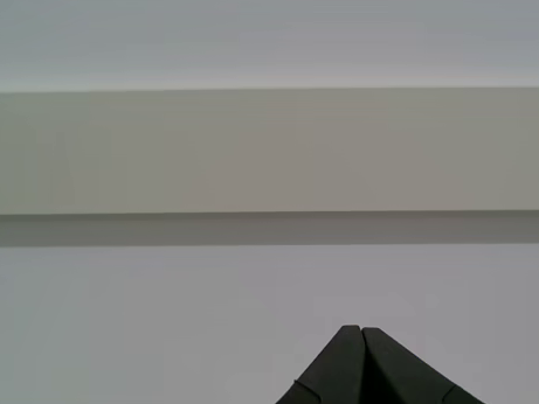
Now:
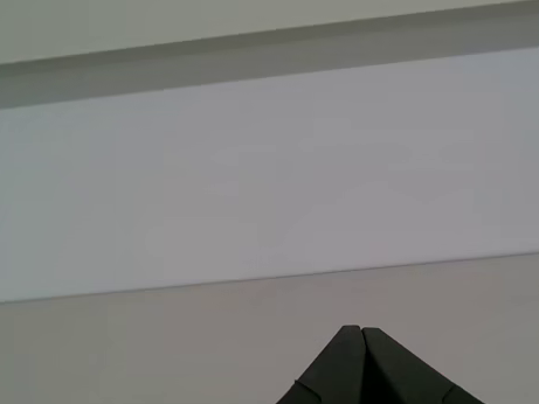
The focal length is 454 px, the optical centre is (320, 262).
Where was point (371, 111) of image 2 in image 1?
[367, 283]
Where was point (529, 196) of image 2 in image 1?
[511, 372]
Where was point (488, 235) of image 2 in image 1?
out of view
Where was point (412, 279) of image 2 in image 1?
out of view
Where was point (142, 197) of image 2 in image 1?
[142, 338]
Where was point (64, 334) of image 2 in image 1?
out of view
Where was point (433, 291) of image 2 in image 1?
out of view
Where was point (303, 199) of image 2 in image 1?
[297, 355]
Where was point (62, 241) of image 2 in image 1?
[55, 371]
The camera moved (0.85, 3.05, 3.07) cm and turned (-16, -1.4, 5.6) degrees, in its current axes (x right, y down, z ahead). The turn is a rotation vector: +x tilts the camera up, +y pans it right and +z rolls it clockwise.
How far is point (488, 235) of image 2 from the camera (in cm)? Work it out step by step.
In image 1: out of view, so can't triangulate
Estimated depth ≈ 52.4 cm
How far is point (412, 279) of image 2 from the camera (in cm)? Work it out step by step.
In image 1: out of view, so can't triangulate
Estimated depth ≈ 53.7 cm
